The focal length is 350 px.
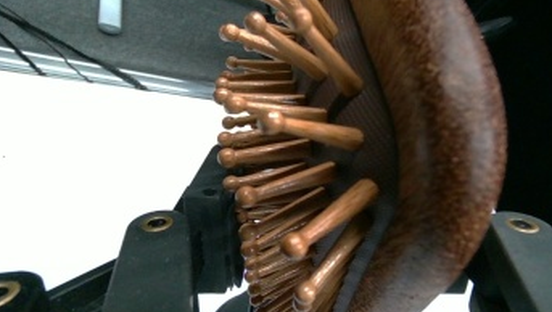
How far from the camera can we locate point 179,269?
0.208 feet

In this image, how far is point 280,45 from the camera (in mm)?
79

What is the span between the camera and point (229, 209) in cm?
8.5

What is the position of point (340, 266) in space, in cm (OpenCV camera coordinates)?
(1.3, 2.2, 7.0)

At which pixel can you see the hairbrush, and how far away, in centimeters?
[432, 135], 5.0 centimeters

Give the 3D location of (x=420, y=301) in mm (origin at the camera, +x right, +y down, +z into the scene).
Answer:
(27, 27, 63)

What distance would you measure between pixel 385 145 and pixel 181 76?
130.4 cm

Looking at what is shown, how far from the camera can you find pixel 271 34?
0.079 meters

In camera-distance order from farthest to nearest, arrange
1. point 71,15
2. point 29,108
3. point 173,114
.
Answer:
point 71,15 > point 173,114 > point 29,108

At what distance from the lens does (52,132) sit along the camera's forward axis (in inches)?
11.88

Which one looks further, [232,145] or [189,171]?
[189,171]

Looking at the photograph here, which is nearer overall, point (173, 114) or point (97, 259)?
point (97, 259)

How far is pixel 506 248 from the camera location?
0.211ft

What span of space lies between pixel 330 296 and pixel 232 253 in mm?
26

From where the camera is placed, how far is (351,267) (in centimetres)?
7.3

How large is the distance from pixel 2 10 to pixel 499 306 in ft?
4.602

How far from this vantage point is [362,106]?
67 millimetres
